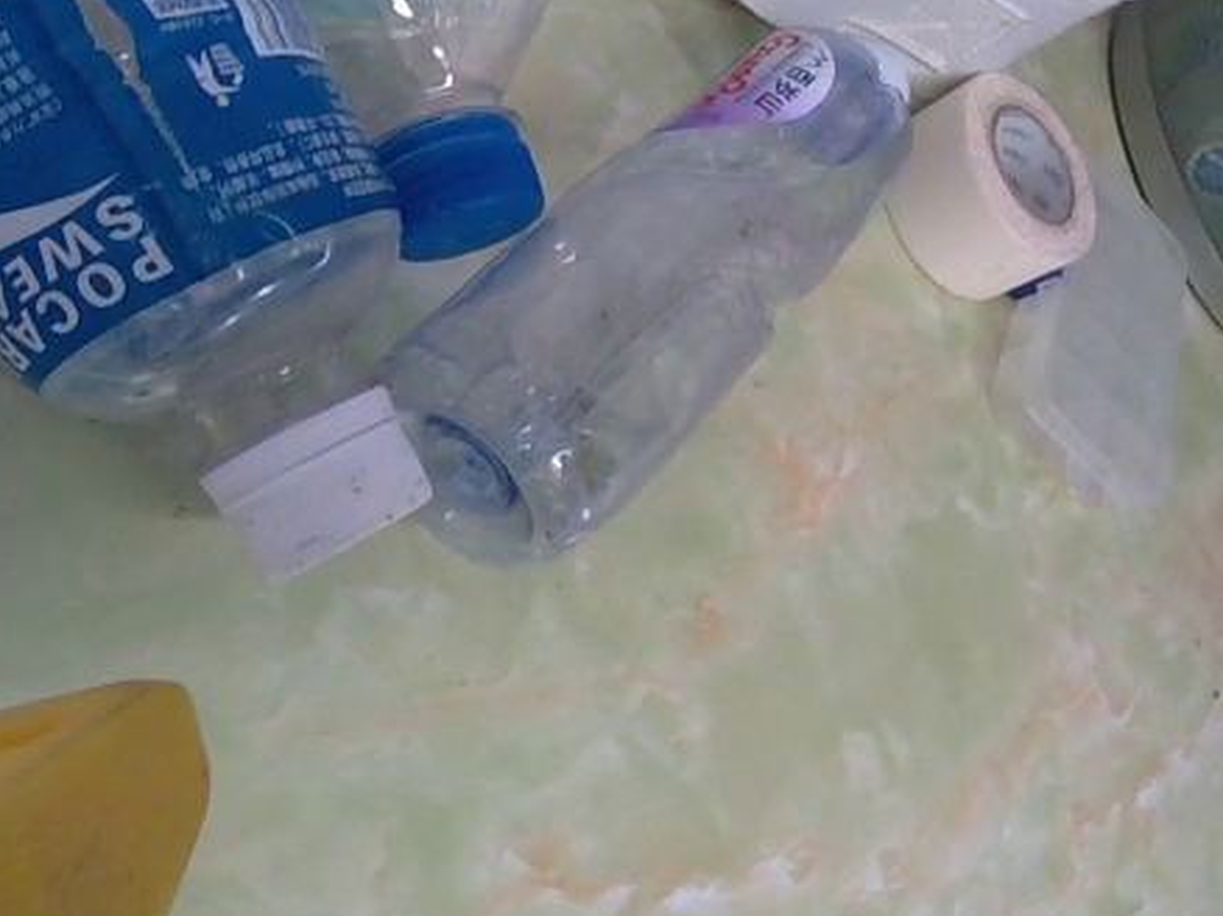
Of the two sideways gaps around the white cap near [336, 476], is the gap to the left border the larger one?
No.

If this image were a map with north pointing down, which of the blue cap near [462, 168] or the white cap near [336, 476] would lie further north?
The white cap.

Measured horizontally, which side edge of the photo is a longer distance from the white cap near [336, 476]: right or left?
Right.

